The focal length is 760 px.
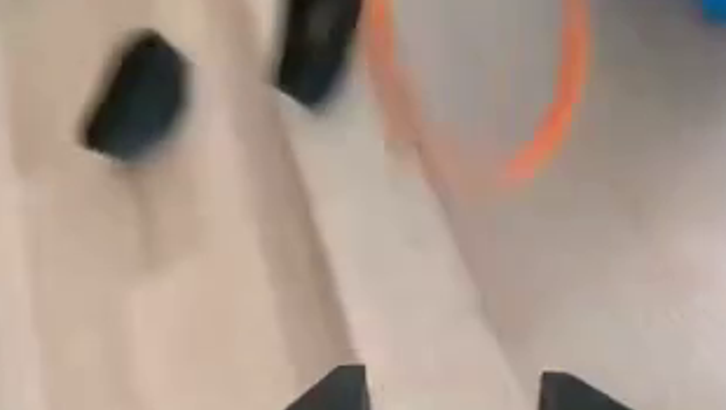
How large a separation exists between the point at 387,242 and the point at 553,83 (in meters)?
0.074

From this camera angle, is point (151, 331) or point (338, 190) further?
point (151, 331)

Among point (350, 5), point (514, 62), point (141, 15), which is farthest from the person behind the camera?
point (141, 15)

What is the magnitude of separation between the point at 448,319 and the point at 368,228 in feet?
0.145

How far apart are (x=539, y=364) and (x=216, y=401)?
119 millimetres

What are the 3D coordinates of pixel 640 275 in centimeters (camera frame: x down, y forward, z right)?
(2.0, 21.3, 7.9)

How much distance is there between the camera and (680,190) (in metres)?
0.215

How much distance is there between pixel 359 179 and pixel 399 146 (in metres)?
0.018

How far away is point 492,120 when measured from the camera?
250 millimetres

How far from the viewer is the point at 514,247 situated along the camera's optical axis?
234 mm

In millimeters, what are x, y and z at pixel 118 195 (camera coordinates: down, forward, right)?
(-4, 323, -102)

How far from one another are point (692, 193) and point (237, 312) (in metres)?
0.158

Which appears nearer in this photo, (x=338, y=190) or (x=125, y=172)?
(x=338, y=190)

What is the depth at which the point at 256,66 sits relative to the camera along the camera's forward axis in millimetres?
305

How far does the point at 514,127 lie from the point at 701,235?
0.067m

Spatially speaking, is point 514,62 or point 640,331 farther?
point 514,62

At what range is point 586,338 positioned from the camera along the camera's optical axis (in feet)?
0.706

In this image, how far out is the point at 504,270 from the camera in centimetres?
23.3

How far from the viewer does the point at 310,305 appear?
0.861 ft

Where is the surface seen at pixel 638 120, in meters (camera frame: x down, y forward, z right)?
(-0.025, 0.227, 0.082)

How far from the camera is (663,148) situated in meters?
0.221

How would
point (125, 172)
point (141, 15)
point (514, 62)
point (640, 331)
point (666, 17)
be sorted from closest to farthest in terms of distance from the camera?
point (640, 331), point (666, 17), point (514, 62), point (125, 172), point (141, 15)

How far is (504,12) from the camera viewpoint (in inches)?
10.20
